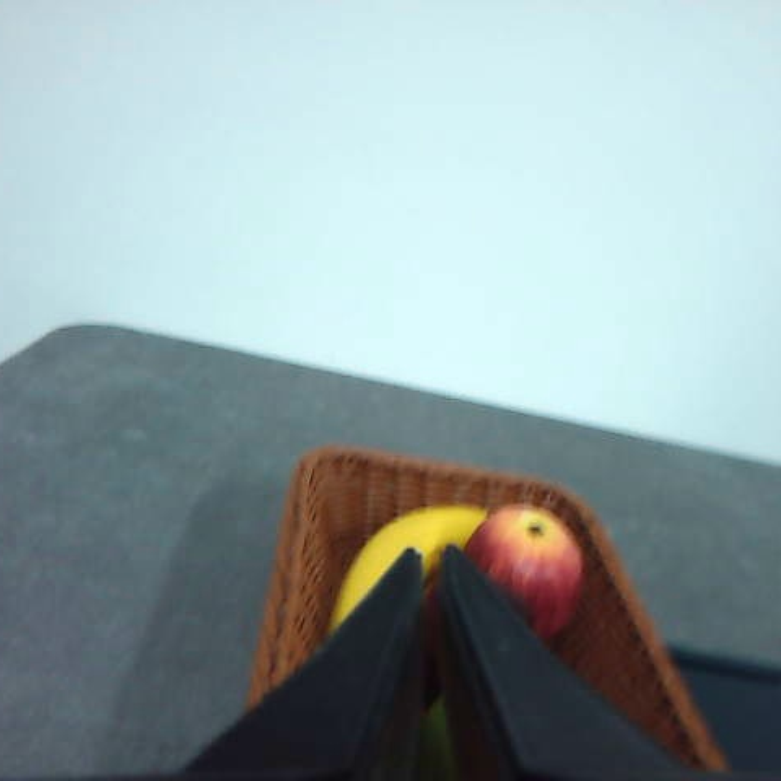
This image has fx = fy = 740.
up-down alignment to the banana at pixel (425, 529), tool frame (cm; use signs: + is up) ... -16
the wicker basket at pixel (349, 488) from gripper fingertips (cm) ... 36
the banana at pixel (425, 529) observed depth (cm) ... 44
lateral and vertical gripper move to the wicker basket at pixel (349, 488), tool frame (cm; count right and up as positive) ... [-5, -16]
